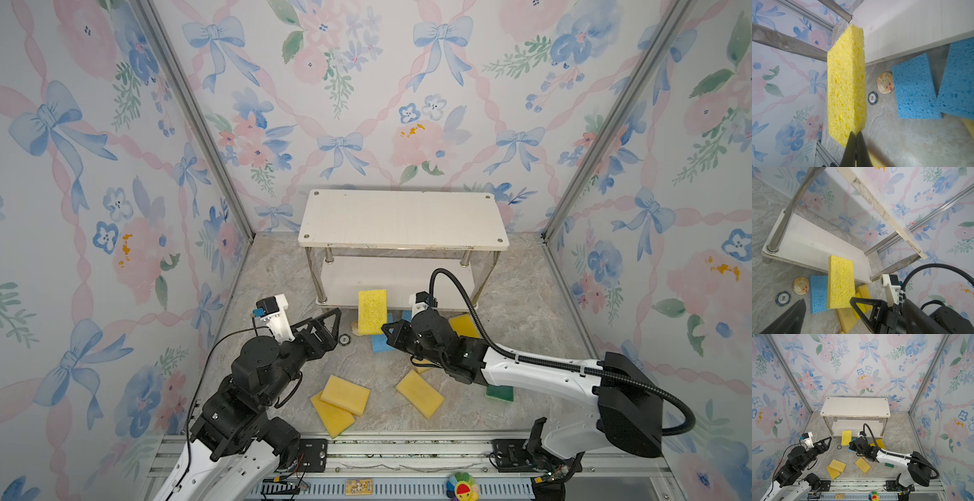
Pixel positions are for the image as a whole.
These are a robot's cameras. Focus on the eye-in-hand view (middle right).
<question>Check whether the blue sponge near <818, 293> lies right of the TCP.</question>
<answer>no</answer>
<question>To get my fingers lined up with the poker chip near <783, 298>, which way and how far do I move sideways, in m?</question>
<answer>left: 0.206</answer>
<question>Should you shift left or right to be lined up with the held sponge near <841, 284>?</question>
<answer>left</answer>
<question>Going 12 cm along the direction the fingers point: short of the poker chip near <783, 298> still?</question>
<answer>yes</answer>
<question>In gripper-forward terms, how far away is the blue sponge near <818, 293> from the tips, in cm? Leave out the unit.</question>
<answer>19.9</answer>
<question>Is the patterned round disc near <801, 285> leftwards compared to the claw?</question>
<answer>yes</answer>
